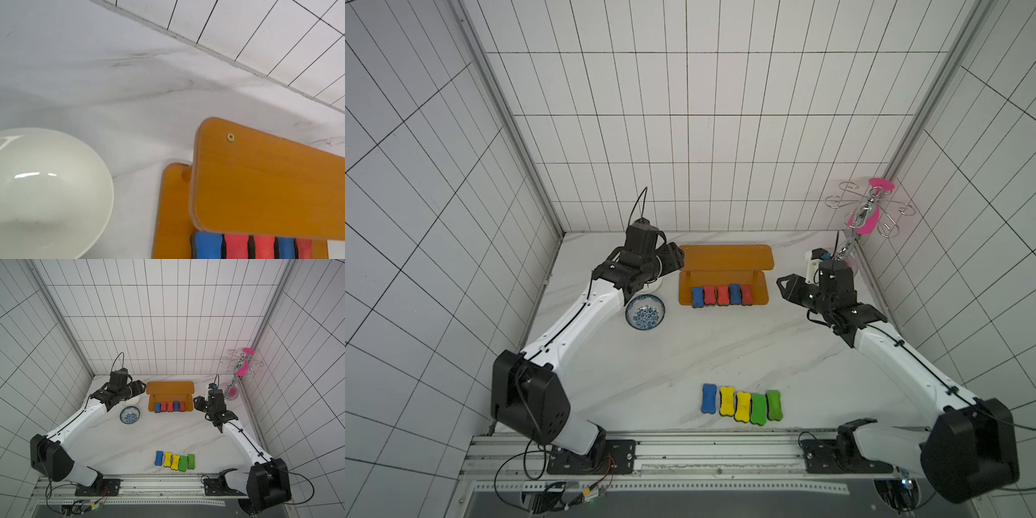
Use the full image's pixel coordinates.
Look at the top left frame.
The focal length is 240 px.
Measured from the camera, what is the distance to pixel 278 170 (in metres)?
0.222

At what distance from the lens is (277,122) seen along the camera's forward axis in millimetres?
436

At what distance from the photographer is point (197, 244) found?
28.7cm

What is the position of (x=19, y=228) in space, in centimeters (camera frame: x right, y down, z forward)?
(-14.2, 9.3, 28.0)

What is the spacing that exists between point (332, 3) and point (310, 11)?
3.3cm

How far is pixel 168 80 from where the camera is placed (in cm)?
40.0

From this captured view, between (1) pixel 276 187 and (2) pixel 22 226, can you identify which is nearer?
(1) pixel 276 187

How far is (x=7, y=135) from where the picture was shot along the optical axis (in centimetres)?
25.6

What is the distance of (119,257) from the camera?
0.954 ft

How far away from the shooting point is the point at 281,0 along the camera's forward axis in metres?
0.363

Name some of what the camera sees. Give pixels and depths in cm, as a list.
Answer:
- white bowl (17,203): 28.9 cm

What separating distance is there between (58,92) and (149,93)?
0.341 feet

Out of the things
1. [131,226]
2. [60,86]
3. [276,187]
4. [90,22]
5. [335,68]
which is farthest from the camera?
[335,68]

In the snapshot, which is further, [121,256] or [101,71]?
[101,71]

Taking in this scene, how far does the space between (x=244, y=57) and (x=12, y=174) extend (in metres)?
0.377

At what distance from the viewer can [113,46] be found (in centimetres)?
39.5

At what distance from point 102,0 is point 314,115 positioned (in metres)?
0.424

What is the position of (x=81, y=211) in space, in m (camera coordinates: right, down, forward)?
(-0.088, 0.079, 0.276)
